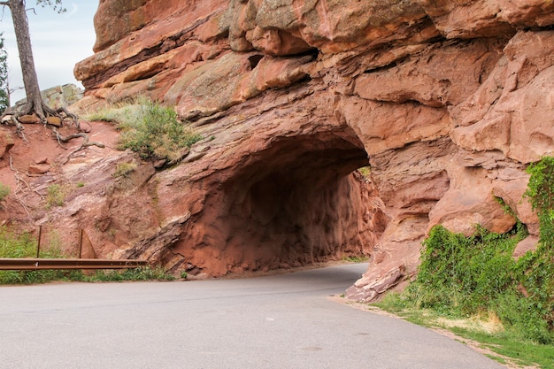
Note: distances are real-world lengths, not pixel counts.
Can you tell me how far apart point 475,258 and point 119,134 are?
15833 millimetres

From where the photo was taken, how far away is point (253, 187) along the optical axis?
68.0 feet

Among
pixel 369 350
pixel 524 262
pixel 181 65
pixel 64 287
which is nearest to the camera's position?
pixel 369 350

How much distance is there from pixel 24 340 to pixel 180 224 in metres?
11.8

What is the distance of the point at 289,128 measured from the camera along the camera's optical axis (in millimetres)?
17031

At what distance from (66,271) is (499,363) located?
39.1 feet

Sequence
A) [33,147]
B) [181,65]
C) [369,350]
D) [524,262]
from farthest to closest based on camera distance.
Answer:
1. [181,65]
2. [33,147]
3. [524,262]
4. [369,350]

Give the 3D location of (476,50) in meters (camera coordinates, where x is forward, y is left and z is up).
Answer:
(12.41, -4.70, 3.14)

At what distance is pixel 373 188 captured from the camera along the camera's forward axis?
115 ft

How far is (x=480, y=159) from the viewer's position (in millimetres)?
11086

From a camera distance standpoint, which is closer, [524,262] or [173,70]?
[524,262]

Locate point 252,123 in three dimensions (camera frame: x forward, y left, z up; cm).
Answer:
(1791, 83, 207)

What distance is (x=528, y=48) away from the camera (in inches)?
406

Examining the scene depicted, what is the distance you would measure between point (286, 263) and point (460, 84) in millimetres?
12163

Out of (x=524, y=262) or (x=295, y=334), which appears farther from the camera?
(x=524, y=262)

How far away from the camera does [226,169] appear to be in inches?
704

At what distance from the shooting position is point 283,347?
574 centimetres

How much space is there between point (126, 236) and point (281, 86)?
23.2ft

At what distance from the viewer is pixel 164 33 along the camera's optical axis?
25.2m

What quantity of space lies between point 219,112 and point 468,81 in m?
9.67

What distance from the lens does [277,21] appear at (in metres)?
15.8

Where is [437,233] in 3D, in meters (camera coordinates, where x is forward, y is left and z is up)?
(10.98, -3.34, -1.01)
